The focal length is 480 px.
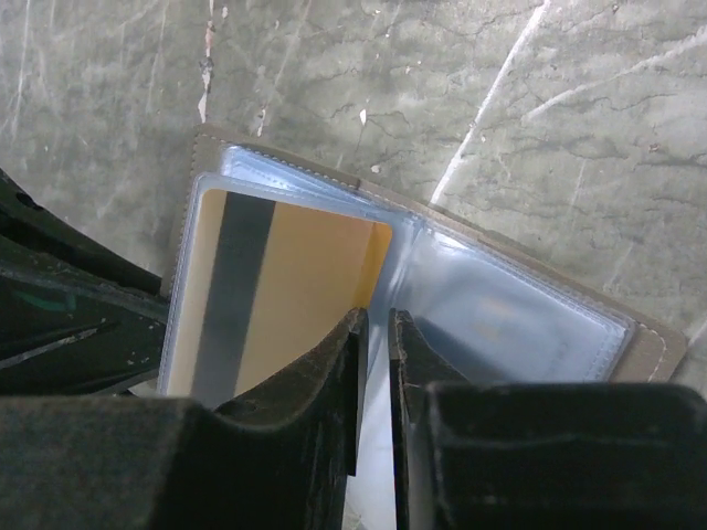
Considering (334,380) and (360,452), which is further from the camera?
(360,452)

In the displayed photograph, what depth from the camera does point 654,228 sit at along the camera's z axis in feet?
0.356

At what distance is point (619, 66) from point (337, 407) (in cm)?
10.2

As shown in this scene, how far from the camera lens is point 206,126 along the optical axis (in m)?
0.208

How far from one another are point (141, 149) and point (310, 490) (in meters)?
0.214

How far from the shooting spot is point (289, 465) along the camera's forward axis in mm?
55

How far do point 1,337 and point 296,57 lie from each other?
0.434 feet

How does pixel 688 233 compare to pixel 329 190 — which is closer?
pixel 688 233

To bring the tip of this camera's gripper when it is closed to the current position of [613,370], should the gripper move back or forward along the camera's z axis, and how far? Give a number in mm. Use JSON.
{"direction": "back", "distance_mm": 32}

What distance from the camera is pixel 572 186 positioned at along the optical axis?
4.69 inches

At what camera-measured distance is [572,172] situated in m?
0.119

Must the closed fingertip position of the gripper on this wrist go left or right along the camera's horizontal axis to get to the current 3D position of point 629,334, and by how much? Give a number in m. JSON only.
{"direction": "right", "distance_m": 0.061}

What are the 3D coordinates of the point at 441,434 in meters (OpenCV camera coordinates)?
(0.006, 0.012, 0.034)

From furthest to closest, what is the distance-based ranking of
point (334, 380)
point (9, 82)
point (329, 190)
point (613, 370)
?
point (9, 82), point (329, 190), point (613, 370), point (334, 380)

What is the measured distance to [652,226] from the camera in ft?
0.357

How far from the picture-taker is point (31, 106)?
30.8 cm

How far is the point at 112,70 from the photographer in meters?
0.247

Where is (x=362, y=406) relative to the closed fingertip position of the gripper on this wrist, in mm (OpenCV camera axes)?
(-4, 31, 15)

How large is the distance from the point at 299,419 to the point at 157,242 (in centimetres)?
19.8

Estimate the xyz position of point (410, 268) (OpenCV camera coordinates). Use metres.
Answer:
(0.018, 0.001, 0.148)

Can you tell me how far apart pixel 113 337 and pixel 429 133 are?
124 mm

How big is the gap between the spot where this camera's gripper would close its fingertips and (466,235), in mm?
38

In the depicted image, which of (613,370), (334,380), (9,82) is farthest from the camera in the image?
(9,82)

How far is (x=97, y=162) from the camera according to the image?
0.877 feet

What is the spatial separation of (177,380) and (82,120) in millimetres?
192

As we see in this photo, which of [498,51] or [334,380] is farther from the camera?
[498,51]

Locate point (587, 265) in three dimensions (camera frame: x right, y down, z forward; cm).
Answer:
(6.1, 0.0, 11.9)
